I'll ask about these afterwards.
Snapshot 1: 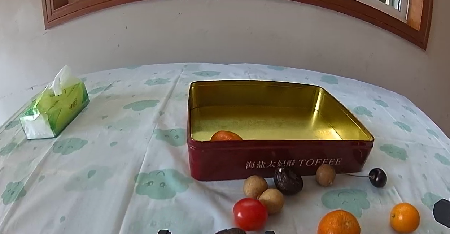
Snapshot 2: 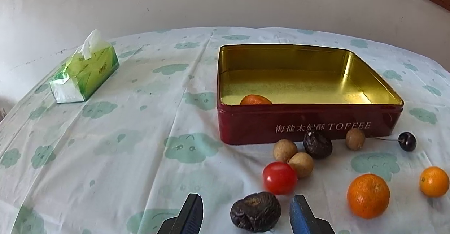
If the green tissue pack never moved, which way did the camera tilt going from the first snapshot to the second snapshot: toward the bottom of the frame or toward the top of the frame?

toward the bottom of the frame

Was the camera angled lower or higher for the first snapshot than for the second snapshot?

higher

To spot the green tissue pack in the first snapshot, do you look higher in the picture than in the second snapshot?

no

